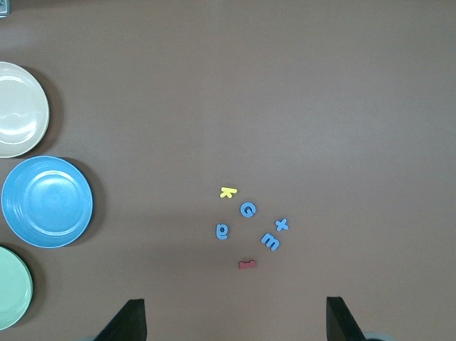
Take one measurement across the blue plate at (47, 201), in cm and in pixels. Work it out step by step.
Actual span ~ 19.8 cm
Edges: (46, 156), (46, 247)
Apparent span = 247 - 156 = 91 px
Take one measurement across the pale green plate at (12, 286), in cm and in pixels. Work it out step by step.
Actual span ~ 15.2 cm
Edges: (16, 254), (16, 322)
Apparent span = 322 - 254 = 68 px
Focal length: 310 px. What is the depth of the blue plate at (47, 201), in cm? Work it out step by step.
Depth = focal length * actual span / apparent span = 310 * 19.8 / 91 = 67.5 cm
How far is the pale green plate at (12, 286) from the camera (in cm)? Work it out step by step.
Depth = focal length * actual span / apparent span = 310 * 15.2 / 68 = 69.3 cm
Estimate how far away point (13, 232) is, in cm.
68.5
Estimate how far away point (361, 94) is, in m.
0.636
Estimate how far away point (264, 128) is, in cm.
64.8
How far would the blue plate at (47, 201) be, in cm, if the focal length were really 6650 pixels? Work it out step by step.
Depth = focal length * actual span / apparent span = 6650 * 19.8 / 91 = 1446.9 cm
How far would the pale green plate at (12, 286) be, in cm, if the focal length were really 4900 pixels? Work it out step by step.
Depth = focal length * actual span / apparent span = 4900 * 15.2 / 68 = 1095.3 cm
